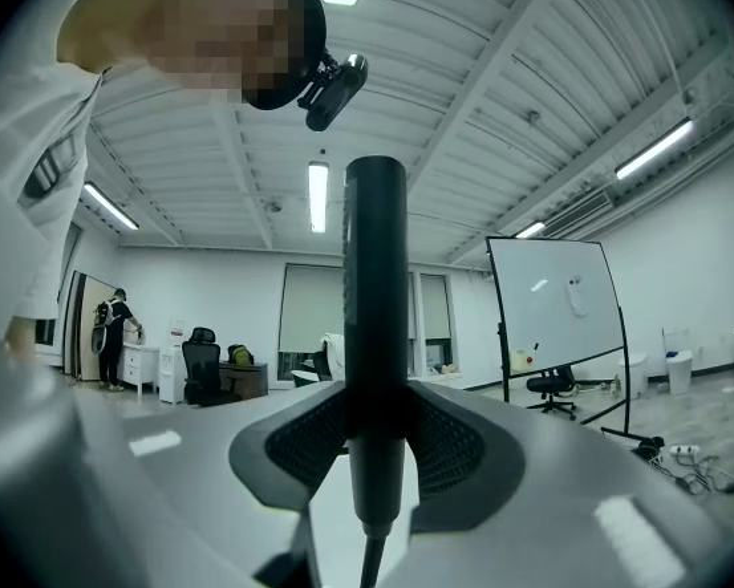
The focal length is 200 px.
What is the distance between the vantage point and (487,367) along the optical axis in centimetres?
374.4

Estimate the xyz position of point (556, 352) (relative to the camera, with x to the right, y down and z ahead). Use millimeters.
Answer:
(1148, 371, 912)

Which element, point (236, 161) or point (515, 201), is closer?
point (236, 161)

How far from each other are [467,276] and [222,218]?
4898 mm

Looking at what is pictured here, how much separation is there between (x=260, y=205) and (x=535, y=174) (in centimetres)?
354.4

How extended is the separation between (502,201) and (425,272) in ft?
6.995

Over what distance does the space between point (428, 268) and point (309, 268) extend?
2437 mm

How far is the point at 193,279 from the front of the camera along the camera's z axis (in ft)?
10.473

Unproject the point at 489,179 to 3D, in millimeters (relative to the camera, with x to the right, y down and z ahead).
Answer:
(1454, -1371, 1962)

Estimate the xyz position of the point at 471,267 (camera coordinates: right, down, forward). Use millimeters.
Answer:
(2331, -585, 4114)

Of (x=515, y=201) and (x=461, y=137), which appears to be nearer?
(x=461, y=137)

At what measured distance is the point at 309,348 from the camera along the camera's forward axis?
135.24 inches

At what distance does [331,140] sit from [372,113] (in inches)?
18.36

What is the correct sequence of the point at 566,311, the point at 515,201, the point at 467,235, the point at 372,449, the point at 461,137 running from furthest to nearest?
the point at 467,235
the point at 515,201
the point at 461,137
the point at 566,311
the point at 372,449

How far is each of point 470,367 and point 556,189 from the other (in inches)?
135.64

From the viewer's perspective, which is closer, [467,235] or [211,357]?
[211,357]

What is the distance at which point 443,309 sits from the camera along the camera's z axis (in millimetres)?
4085

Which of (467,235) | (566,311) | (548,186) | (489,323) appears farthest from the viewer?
(489,323)

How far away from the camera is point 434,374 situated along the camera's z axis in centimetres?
365.6

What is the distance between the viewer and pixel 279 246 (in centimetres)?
339.7

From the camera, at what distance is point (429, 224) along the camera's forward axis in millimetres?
2964

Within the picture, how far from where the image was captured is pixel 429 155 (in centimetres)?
160.5

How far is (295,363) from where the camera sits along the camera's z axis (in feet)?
10.972
